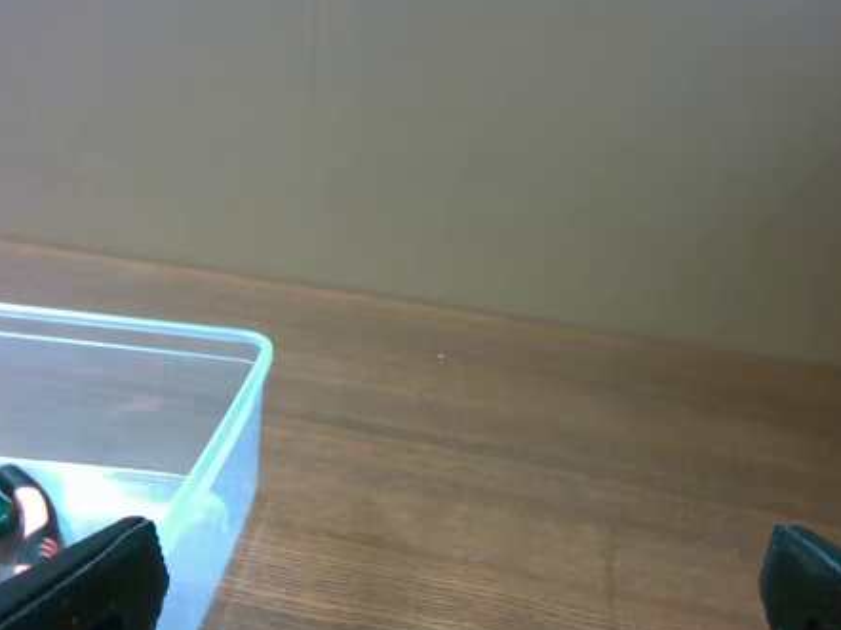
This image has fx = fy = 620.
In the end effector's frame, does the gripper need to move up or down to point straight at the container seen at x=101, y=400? down
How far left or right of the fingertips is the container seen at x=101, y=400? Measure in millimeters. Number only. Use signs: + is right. -202
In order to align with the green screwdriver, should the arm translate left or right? left
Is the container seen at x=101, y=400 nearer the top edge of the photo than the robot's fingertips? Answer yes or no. yes
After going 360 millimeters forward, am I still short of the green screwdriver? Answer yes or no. no
